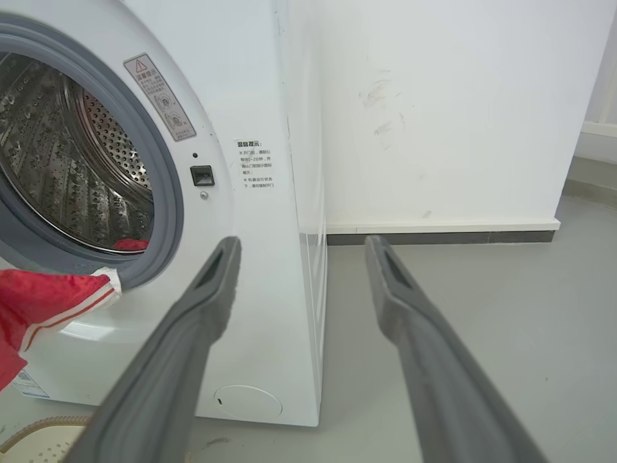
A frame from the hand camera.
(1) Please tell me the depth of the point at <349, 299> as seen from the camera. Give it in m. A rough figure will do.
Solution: 0.84 metres
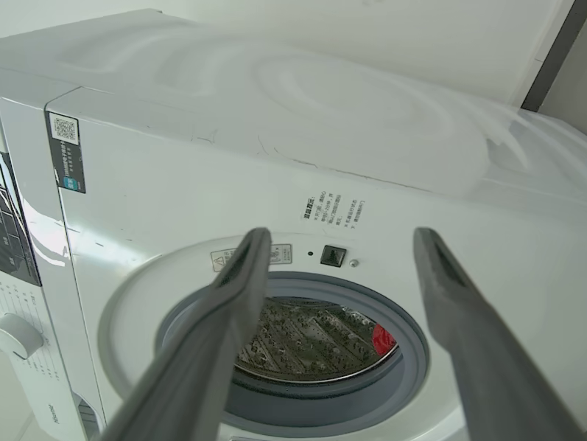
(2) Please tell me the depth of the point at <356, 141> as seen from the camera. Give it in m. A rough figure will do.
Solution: 0.34 metres
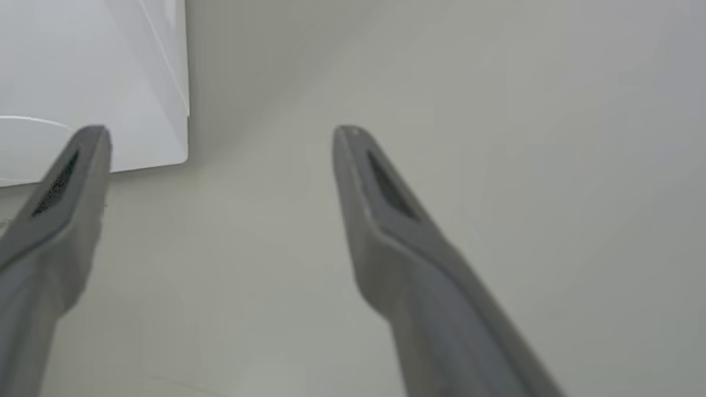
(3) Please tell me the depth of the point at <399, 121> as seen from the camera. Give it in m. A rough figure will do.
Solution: 0.49 metres
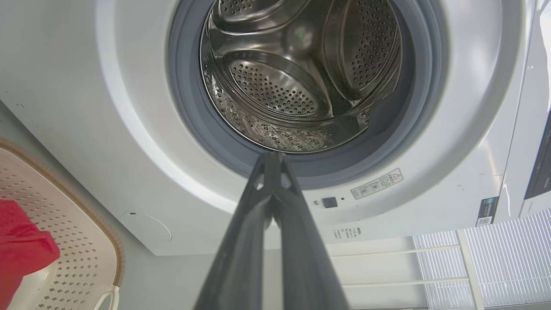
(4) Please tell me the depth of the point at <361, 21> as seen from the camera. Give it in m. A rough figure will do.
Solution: 0.56 metres
